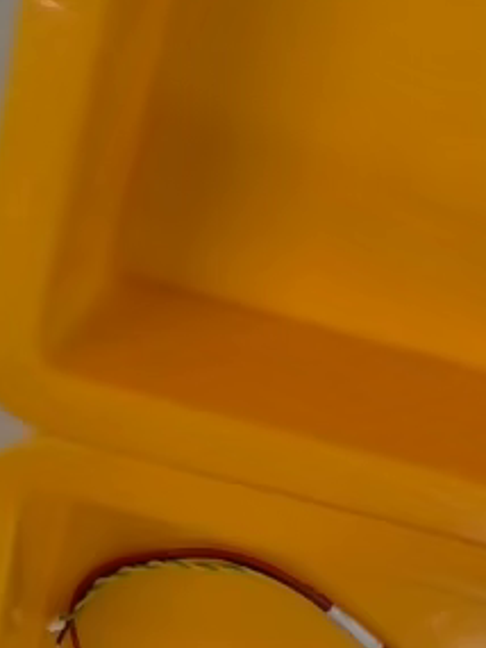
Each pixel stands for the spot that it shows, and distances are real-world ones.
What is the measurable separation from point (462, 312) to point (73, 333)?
4.36 inches

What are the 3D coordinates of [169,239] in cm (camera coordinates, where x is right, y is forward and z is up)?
(-2.1, 25.3, 2.3)

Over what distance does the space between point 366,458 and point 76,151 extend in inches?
3.64

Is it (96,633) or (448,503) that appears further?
(96,633)

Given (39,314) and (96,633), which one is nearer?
(39,314)

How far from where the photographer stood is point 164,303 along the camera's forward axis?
9.87 inches

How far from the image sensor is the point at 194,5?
233mm

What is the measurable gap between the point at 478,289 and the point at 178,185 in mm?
89

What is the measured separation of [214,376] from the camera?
21.9cm

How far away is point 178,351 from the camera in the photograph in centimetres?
22.5

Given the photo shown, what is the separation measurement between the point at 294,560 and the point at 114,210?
125 mm

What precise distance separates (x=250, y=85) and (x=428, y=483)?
4.44 inches

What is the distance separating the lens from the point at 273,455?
20.4cm

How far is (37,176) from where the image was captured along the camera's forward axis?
0.605ft

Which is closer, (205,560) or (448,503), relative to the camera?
(448,503)

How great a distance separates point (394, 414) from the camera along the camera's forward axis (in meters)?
0.225

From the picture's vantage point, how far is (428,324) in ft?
0.848

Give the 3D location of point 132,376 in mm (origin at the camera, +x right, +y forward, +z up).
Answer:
(-25, 208, -12)

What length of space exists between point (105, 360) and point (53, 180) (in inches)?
1.83

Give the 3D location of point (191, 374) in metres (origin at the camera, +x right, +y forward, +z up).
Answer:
(-0.012, 0.217, -0.012)

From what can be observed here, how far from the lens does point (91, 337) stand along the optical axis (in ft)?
0.725
